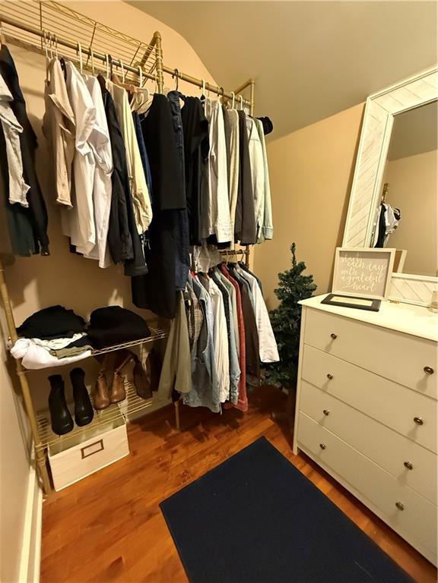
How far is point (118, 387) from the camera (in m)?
1.36
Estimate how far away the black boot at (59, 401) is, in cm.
118.2
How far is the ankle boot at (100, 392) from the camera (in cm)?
131.2
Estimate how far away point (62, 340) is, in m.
1.09
